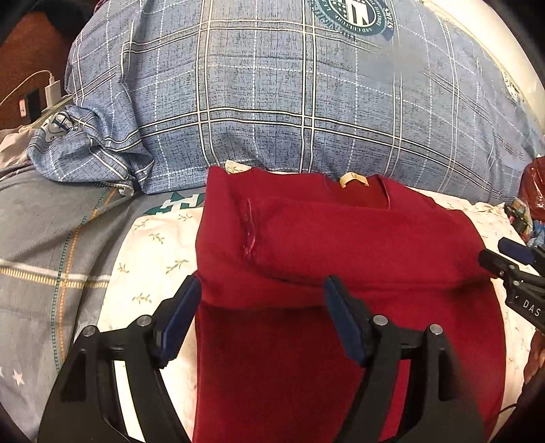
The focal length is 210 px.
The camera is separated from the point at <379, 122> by 253 millimetres.
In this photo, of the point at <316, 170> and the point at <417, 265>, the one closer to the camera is the point at <417, 265>.
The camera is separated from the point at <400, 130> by 256 millimetres.
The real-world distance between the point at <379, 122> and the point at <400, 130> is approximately 41 millimetres.
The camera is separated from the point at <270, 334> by 136 millimetres.
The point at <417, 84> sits 219 millimetres from the camera.
